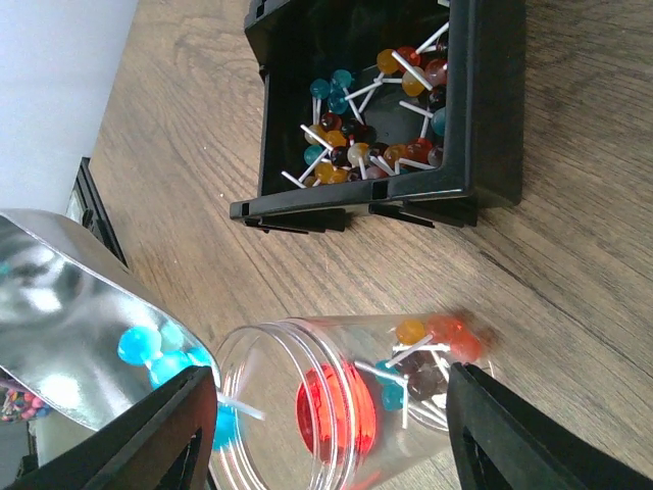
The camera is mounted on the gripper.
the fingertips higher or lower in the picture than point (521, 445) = Higher.
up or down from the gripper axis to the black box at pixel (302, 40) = Up.
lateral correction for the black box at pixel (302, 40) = Left 1.7 cm.
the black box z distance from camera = 23.7 cm.
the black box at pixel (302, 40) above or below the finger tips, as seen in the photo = Above.
